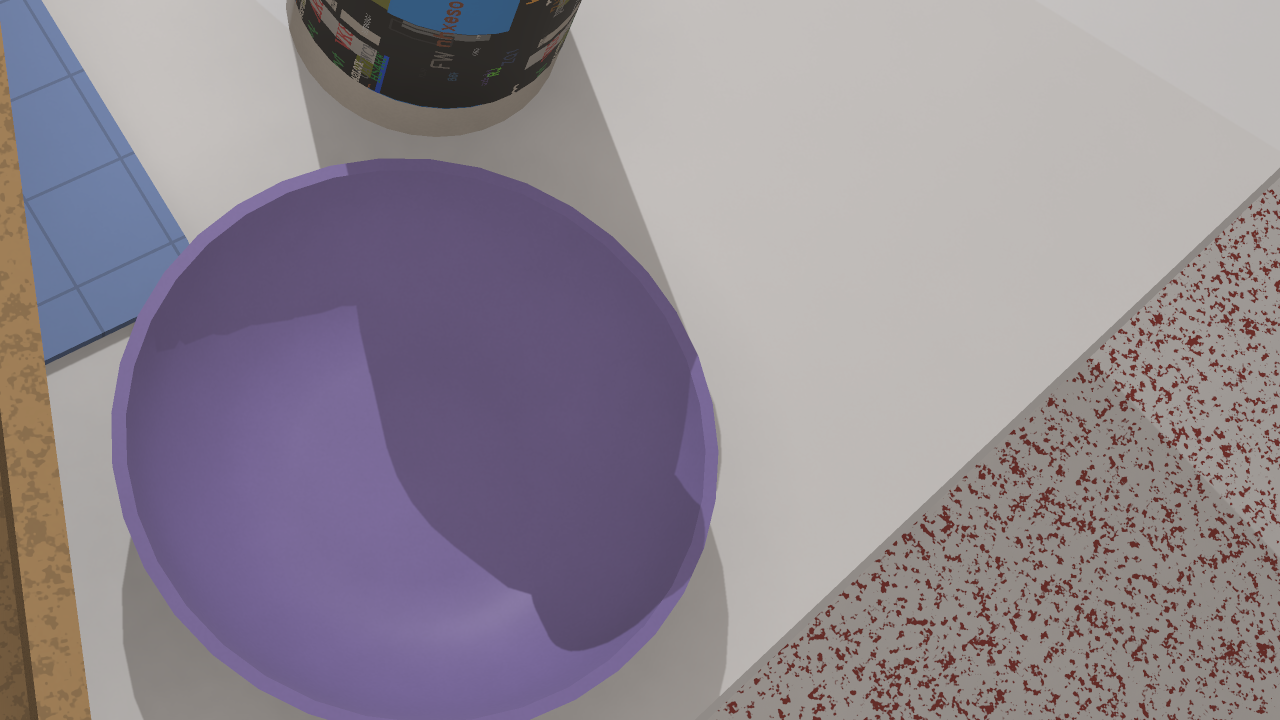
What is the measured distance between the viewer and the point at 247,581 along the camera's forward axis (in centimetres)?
46.6

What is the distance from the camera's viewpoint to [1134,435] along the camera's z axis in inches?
59.16

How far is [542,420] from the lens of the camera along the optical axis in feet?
1.645

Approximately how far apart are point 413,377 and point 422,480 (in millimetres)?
25

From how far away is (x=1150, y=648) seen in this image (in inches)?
56.96

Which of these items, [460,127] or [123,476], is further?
[460,127]

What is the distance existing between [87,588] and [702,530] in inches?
5.28

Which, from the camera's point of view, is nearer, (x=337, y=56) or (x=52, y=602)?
(x=52, y=602)

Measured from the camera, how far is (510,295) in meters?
0.504

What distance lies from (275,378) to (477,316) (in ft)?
0.162

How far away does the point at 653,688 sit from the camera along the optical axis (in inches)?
19.25

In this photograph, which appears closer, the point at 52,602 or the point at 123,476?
the point at 52,602

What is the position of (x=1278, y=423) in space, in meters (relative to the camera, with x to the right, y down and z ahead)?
(0.454, 0.045, 1.534)

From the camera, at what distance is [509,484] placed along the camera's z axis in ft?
1.620

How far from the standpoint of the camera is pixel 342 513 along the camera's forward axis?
482mm

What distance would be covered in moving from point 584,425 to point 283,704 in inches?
3.68

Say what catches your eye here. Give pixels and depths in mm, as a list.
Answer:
- bowl [414,445]: 492 mm

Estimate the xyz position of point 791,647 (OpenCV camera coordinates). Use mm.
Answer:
(97, 185, 1386)
